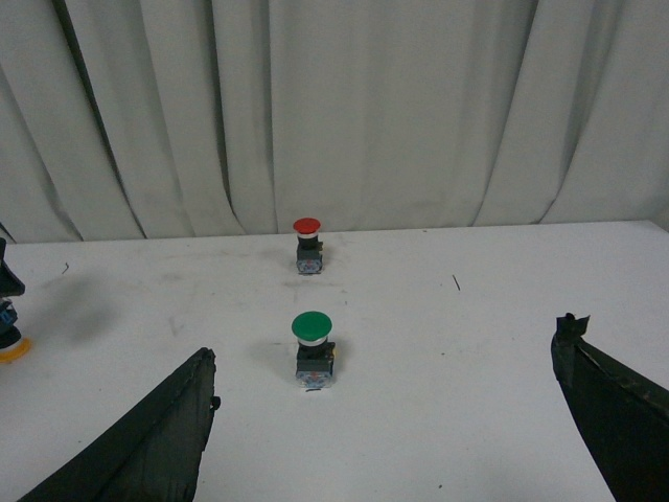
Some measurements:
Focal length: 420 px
Measured from the camera, the yellow button near (x=13, y=348) is 47.4 cm away.
Measured from the camera, pixel (x=203, y=172) is 62.8 cm away.
Measured from the camera, pixel (x=429, y=351) is 46.9 cm away.
Measured from the camera, pixel (x=319, y=180) is 64.8 cm away.
Measured from the camera, pixel (x=138, y=470) is 7.0 cm away.
Measured from the camera, pixel (x=385, y=396) is 41.7 cm away.
